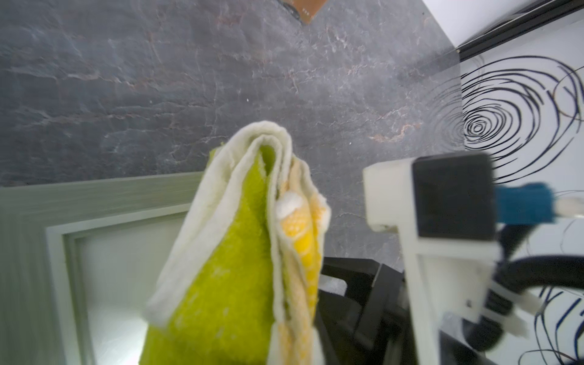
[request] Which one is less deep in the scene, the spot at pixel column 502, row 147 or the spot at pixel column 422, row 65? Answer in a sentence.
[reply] The spot at pixel column 422, row 65 sits closer.
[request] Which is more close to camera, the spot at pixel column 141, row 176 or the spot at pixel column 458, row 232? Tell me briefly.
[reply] Looks like the spot at pixel column 458, row 232.
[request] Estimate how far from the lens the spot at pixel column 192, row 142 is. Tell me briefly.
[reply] Close to 14.1 cm.
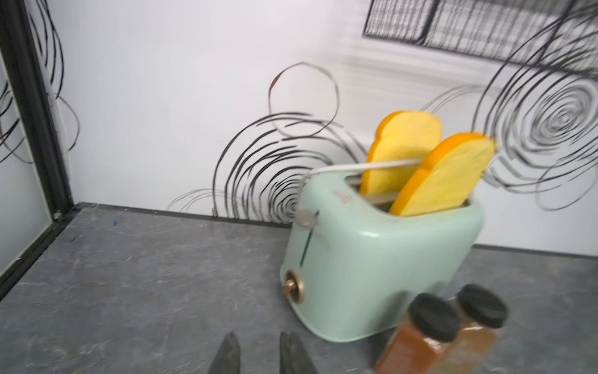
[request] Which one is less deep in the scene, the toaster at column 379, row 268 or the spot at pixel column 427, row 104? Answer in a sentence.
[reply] The toaster at column 379, row 268 sits closer.
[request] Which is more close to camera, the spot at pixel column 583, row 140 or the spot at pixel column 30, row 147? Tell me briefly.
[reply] Looks like the spot at pixel column 30, row 147.
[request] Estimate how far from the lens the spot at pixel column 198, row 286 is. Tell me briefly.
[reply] Close to 35.4 cm.
